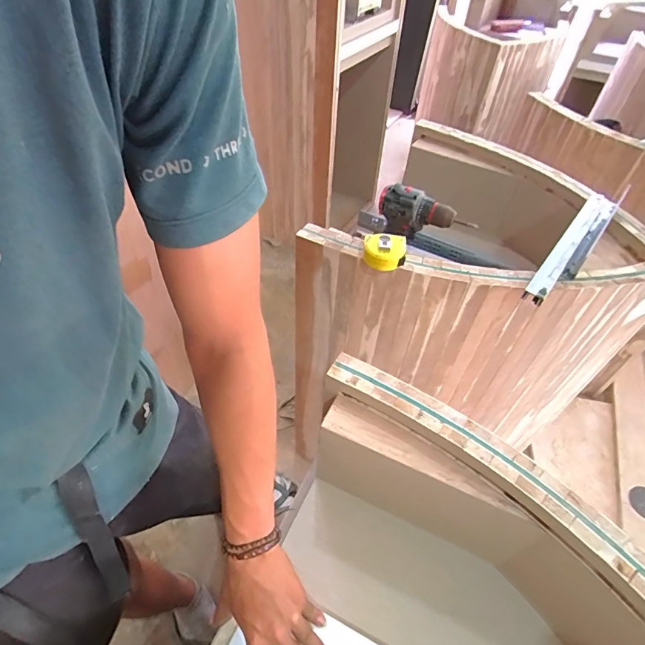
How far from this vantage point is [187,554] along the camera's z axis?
3.949 feet

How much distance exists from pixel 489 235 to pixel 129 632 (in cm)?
142.7

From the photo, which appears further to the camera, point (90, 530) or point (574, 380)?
point (574, 380)

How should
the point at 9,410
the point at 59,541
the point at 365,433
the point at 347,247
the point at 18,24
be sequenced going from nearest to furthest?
the point at 18,24, the point at 9,410, the point at 59,541, the point at 365,433, the point at 347,247

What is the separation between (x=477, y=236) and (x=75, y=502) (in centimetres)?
112.4

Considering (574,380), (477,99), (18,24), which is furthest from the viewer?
(477,99)

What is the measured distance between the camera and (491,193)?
1107 mm

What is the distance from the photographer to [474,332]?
755 millimetres

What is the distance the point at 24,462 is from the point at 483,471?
43.0 cm

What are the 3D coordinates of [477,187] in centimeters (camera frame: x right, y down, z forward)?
(42.7, -37.4, 114.2)

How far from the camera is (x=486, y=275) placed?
66.4cm

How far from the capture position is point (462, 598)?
53.1 centimetres

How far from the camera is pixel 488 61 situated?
2169 mm

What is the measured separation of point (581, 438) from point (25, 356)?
68.01 inches

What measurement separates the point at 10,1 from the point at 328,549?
2.022 feet

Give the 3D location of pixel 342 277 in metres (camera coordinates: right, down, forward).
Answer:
(0.037, -0.081, 0.744)

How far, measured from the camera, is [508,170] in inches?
41.44

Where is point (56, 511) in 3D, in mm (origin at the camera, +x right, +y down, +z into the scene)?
(-238, 170, 371)

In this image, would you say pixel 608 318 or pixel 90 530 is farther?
pixel 608 318

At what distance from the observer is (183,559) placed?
1189mm

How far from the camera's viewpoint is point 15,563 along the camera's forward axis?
37.7 centimetres

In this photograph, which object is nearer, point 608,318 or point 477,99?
point 608,318

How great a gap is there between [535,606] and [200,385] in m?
0.506
